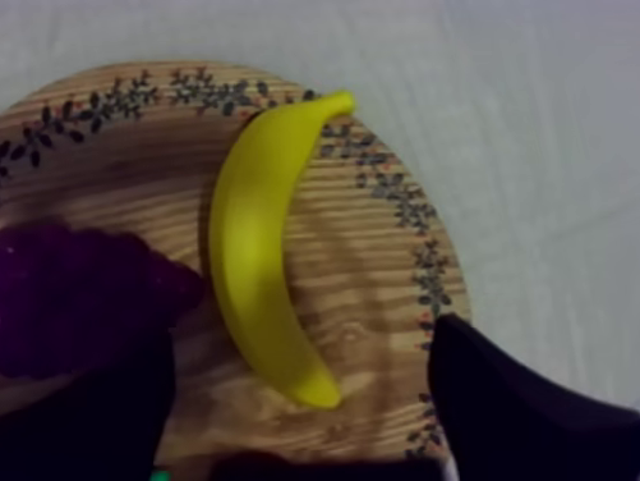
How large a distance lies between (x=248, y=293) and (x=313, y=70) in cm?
13.4

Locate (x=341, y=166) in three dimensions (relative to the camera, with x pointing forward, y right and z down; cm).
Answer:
(26.5, 1.2, -3.9)

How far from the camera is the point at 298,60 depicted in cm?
27.0

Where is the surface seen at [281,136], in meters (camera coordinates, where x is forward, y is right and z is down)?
(0.232, -0.018, -0.050)

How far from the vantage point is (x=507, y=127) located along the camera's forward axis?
12.08 inches

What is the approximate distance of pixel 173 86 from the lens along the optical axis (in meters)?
0.24

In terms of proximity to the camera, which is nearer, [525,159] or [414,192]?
[414,192]

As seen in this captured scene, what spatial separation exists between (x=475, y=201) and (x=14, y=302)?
0.847 ft

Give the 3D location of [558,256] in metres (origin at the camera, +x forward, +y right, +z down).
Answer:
(0.313, 0.165, 0.011)

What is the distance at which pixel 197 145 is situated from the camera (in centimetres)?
24.3

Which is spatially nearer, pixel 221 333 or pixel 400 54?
pixel 221 333

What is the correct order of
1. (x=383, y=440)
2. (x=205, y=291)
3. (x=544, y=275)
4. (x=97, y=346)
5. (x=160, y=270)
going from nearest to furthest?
(x=97, y=346)
(x=160, y=270)
(x=205, y=291)
(x=383, y=440)
(x=544, y=275)

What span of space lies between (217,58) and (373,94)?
0.303ft

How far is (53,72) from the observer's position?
0.754 feet

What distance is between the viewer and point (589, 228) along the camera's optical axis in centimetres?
32.3

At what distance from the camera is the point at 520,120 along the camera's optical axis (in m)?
0.31

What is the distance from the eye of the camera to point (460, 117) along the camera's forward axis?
297 mm

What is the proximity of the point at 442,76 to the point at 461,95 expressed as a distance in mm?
17

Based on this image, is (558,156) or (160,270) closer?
(160,270)

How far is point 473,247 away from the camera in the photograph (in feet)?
0.96

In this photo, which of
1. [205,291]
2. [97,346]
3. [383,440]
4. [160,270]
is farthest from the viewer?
[383,440]

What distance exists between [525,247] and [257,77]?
0.20 m

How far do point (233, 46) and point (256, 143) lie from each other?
0.07m
